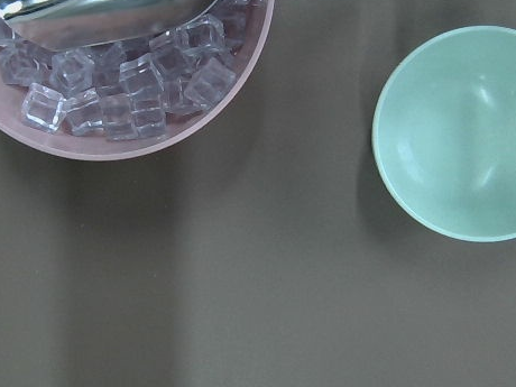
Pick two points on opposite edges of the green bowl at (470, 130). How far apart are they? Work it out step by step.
Physical size ≈ 13.5 cm
Edge pixels: (470, 27), (470, 240)
Apparent size = 240 - 27 = 213 px
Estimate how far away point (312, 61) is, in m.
0.387
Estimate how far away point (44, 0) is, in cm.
29.8
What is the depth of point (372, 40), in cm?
38.5
